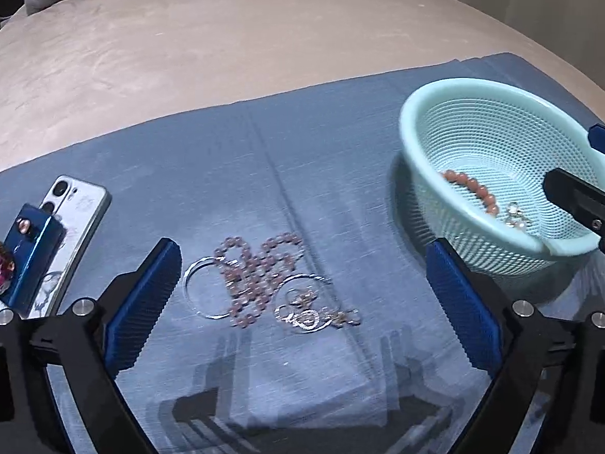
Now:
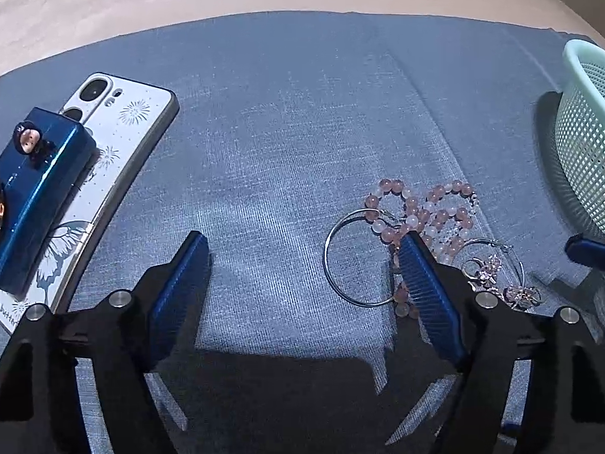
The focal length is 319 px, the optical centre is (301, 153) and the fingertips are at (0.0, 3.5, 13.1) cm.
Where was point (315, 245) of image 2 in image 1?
[182, 280]
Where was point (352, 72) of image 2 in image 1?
[226, 157]
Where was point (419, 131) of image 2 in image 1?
[265, 198]
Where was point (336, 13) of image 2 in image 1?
[224, 105]
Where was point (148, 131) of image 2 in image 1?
[92, 215]
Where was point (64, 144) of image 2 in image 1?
[44, 227]
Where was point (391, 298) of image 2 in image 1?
[226, 313]
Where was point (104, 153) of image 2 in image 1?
[68, 230]
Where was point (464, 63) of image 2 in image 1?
[331, 128]
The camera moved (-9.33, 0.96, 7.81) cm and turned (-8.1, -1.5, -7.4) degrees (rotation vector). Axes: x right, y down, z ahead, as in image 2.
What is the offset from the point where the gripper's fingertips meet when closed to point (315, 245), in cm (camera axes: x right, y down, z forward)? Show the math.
Same point in image 1: (182, 280)
Lens distortion: too large to triangulate
Estimated depth ≈ 13.5 cm
Right of the camera = (x - centre x) * depth / focal length = (315 - 301) * 13.5 / 319 = 0.6 cm
Down from the camera = (y - centre y) * depth / focal length = (245 - 153) * 13.5 / 319 = 3.9 cm
Offset = (right, down, depth) - fingertips = (0.6, 3.9, 13.5) - (0.0, 3.5, 13.1) = (0.6, 0.4, 0.4) cm
Between the fingers? yes
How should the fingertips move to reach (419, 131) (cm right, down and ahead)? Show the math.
Same point in image 1: (265, 198)
Lens distortion: small
With the camera's turn undone = (265, 198) rotated by (8.1, 1.5, 7.4) degrees = (271, 148)
Shift in x = 271 - 419 = -148 px
Pixels from centre = 271 - 301 = -30 px
Depth = (focal length * move right - pixels from centre * move ahead) / shift = (319 * (-9.33) - (-30) * 7.81) / (-148) = (-2976.27 - (-234.3)) / (-148) = -2741.97 / (-148) = 18.5 cm
Right of the camera ≈ 7.2 cm
Down from the camera ≈ -1.4 cm
Offset = (right, down, depth) - fingertips = (7.2, -1.4, 18.5) - (0.0, 3.5, 13.1) = (7.2, -4.9, 5.4) cm
Between the fingers? no
